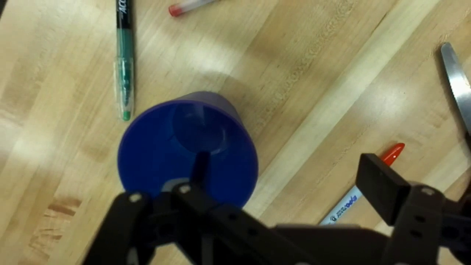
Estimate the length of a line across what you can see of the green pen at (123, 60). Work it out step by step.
Actual size ≈ 1.4 cm
Endpoints: (116, 60), (134, 60)
Size in pixels = 134 - 116 = 18 px
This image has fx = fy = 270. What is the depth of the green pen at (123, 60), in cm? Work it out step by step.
Distance = focal length * actual size / size in pixels = 270 * 1.4 / 18 = 21.0 cm
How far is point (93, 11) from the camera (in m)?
0.227
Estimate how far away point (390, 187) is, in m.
0.128
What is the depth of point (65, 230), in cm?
29.1
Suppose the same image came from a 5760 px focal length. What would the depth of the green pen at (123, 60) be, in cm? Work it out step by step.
Distance = focal length * actual size / size in pixels = 5760 * 1.4 / 18 = 448.0 cm
